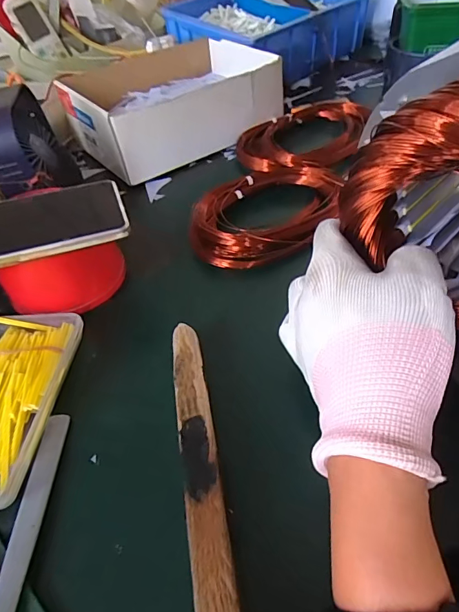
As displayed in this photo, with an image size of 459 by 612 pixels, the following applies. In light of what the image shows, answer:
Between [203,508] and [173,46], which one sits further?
[173,46]

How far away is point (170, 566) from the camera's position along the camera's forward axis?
0.23m

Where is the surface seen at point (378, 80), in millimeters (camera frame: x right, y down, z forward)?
(236, -346, 667)

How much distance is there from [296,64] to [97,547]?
0.70 meters

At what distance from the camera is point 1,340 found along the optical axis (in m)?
0.34

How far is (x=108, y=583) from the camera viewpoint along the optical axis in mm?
222

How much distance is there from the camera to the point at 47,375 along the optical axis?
31.2cm

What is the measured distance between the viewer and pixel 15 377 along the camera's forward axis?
314 millimetres

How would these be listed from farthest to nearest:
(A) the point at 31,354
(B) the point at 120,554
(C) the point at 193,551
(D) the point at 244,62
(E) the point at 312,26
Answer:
(E) the point at 312,26
(D) the point at 244,62
(A) the point at 31,354
(B) the point at 120,554
(C) the point at 193,551

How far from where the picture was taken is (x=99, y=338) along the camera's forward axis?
355 mm

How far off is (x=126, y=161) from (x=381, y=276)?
38.3 cm

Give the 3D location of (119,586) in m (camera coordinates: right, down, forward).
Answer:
(-0.057, 0.150, 0.221)

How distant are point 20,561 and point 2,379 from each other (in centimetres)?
12.9

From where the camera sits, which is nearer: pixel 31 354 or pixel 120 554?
pixel 120 554

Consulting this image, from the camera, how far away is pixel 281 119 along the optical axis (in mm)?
567

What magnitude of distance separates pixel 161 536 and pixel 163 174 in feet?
1.35

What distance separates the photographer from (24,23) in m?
0.66

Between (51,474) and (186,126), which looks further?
(186,126)

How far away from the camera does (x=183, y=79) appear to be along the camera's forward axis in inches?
25.97

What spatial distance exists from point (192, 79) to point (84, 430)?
1.852 ft

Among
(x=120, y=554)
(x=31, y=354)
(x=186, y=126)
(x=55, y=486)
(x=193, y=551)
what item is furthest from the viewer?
(x=186, y=126)

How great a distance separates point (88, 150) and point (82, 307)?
0.31m

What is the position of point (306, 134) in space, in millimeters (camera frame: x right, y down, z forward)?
(108, -229, 587)
